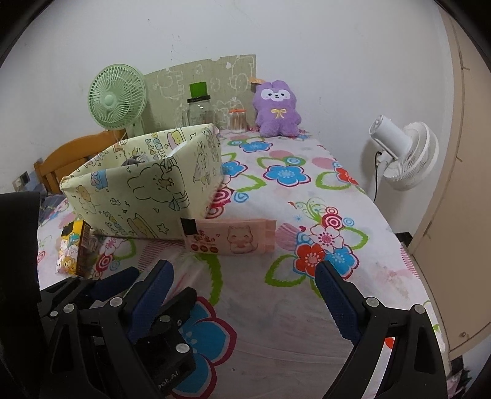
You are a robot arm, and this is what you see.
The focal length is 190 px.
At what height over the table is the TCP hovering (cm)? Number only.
4.0
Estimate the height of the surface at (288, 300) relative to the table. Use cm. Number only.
0.0
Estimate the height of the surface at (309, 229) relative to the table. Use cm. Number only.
0.0
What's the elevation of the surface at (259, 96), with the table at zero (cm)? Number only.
11.9
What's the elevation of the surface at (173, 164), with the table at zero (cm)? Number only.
9.4
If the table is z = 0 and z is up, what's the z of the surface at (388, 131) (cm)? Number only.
5.0
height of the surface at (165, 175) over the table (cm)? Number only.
8.5
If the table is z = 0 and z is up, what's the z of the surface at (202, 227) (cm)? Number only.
3.3
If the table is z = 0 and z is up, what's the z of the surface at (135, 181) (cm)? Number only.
8.4
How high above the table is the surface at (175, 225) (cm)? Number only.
2.9
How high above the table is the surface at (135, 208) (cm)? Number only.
5.2
